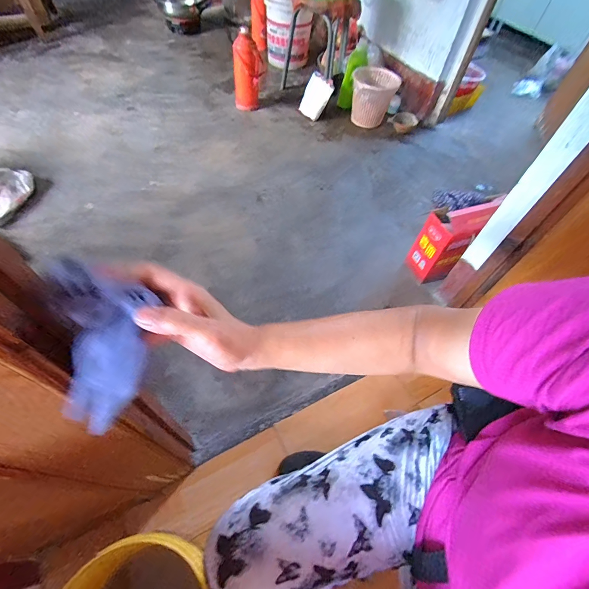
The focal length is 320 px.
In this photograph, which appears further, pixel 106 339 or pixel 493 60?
pixel 493 60

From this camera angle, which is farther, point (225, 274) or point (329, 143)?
point (329, 143)

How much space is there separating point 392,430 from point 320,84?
5.479ft

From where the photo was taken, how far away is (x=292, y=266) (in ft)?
3.842

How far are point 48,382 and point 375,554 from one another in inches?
16.50

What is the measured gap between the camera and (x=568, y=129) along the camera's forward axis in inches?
25.13

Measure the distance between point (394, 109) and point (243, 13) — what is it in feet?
4.417

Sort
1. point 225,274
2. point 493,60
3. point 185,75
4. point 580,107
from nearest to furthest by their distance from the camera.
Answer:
point 580,107, point 225,274, point 185,75, point 493,60

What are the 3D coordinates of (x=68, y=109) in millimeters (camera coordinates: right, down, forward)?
(-1111, -910, 1583)

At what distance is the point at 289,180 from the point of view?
1.416m

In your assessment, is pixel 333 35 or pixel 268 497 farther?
pixel 333 35

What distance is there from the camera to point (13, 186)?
1.204 meters

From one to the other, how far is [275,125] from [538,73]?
1.697 metres

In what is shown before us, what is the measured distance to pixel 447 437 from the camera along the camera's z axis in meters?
0.453

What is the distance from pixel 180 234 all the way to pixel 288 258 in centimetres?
41.8

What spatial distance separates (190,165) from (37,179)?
586mm

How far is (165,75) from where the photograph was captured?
6.161ft

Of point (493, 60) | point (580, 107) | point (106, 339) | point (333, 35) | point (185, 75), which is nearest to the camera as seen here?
point (106, 339)

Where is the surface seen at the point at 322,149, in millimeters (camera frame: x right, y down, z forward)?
(138, -711, 1573)

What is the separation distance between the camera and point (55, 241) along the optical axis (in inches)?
43.61

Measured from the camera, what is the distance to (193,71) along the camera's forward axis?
192.5 centimetres

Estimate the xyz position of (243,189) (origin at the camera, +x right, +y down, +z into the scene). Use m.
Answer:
(-0.214, -0.442, 1.349)

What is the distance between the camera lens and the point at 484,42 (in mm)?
1936
